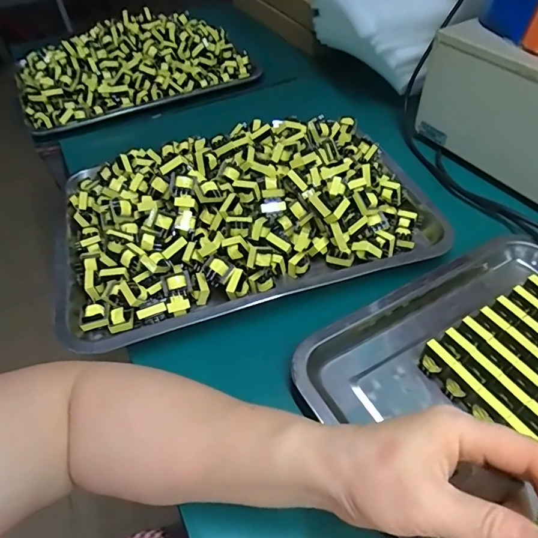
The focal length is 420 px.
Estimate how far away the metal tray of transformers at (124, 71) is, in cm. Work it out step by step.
Endpoints: (21, 109), (245, 50)
Real span ≈ 38.8 cm
Span in the image = √((245 − 21)² + (109 − 50)²) = 232 px
Depth = focal length × real span / span in the image = 420 × 38.8 / 232 = 70.2 cm
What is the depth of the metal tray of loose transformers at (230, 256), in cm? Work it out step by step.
Endpoints: (56, 334), (447, 221)
Real span ≈ 42.7 cm
Span in the image = √((447 − 56)² + (334 − 221)²) = 407 px
Depth = focal length × real span / span in the image = 420 × 42.7 / 407 = 44.1 cm
